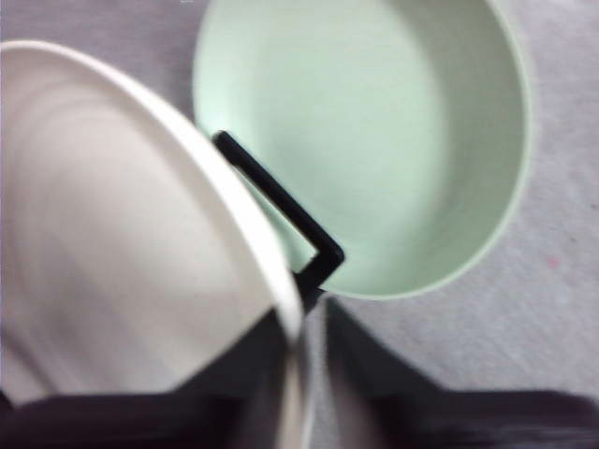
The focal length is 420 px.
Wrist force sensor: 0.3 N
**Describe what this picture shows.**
A whitish round dish is close to the camera at the left, partly covering a pale green round dish on a speckled grey surface, with dark, blurry gripper parts along the bottom.

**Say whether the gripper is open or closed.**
I can't tell for sure, because the pale dish in front hides part of the gripper.

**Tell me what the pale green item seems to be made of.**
Probably plastic or ceramic

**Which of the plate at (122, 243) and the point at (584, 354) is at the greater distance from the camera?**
The point at (584, 354) is further away.

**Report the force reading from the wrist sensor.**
The wrist force sensor reads 0.3 N.

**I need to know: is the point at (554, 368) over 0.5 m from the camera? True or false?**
False.

